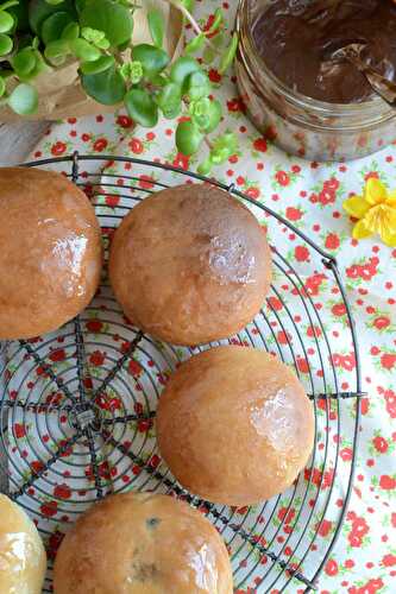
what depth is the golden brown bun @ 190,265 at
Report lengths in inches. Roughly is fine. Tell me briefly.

About 25 inches.

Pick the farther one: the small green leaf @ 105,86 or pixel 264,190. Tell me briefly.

Probably pixel 264,190.

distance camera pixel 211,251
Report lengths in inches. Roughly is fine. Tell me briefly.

Depth: 25 inches.

